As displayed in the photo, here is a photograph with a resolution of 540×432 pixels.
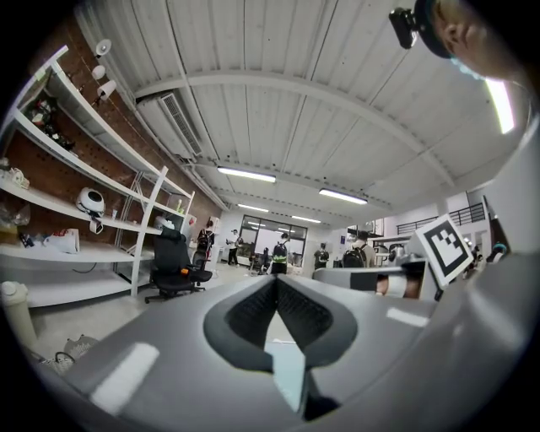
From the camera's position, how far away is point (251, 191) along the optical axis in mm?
4193

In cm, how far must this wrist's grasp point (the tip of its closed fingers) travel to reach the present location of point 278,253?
290.6

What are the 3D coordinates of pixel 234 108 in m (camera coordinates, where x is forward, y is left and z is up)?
(1.429, 0.530, 1.486)

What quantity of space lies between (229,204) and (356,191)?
4775mm

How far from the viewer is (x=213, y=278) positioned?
9.996ft

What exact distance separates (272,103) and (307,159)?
3.967 ft

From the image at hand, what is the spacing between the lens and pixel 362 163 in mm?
1939

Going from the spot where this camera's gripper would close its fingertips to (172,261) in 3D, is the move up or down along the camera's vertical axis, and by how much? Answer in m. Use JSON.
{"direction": "down", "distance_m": 0.678}

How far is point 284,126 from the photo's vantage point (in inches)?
64.60

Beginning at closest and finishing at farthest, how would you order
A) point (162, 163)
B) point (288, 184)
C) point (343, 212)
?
1. point (162, 163)
2. point (288, 184)
3. point (343, 212)

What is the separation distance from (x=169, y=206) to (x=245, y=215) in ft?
10.694

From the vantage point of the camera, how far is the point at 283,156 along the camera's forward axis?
2304 millimetres

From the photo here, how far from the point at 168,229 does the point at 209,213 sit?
326.1 cm

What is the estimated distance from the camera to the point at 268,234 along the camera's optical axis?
515.1 centimetres

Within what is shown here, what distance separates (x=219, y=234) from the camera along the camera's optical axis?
17.163 ft

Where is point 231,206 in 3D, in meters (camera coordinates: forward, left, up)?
(5.495, 1.842, 0.390)

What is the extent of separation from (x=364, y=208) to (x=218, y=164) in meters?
4.442

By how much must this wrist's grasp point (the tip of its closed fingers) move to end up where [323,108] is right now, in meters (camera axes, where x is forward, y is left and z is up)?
(1.132, -0.615, 1.374)

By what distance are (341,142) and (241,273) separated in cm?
467.5

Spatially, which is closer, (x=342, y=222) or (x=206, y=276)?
(x=206, y=276)

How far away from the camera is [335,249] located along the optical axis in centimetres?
505.0

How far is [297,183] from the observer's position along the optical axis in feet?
9.026

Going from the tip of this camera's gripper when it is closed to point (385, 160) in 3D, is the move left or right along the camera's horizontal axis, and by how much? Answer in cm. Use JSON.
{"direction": "right", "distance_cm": 192.5}

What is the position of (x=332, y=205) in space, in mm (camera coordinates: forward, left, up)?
(4014, -1988, 320)

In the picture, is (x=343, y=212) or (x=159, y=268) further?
(x=343, y=212)

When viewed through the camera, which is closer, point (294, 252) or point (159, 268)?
point (159, 268)

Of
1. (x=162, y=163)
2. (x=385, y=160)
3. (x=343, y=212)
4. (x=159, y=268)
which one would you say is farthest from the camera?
(x=343, y=212)
